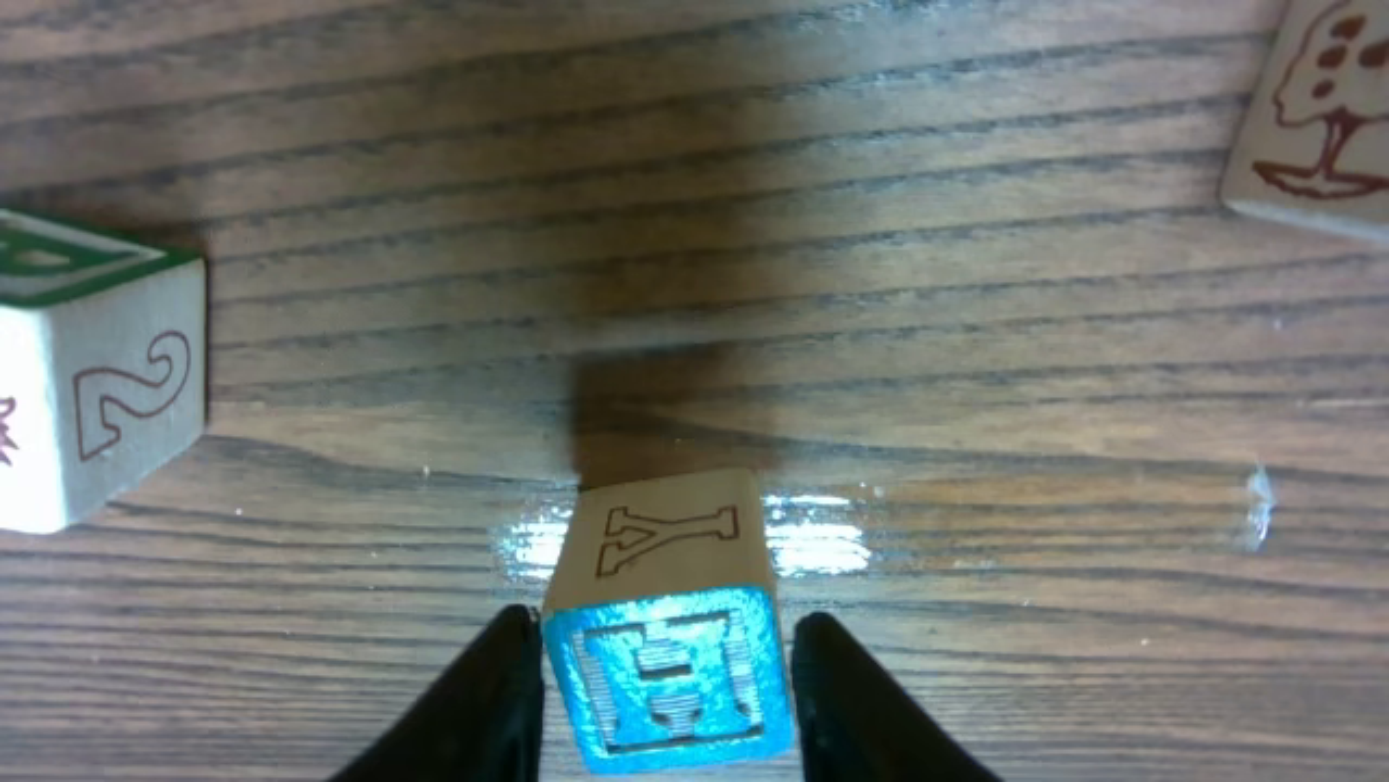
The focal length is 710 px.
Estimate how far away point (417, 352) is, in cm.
10.8
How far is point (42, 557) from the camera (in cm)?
12.3
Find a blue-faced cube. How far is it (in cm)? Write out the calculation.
Location: (663, 637)
Endpoints: (546, 639), (774, 609)
Span in pixels = √((774 − 546)² + (639 − 609)²) = 230 px
Real span ≈ 2.9 cm
Distance = focal length × real span / span in pixels = 710 × 2.9 / 230 = 9.0 cm
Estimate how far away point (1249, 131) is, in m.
0.092
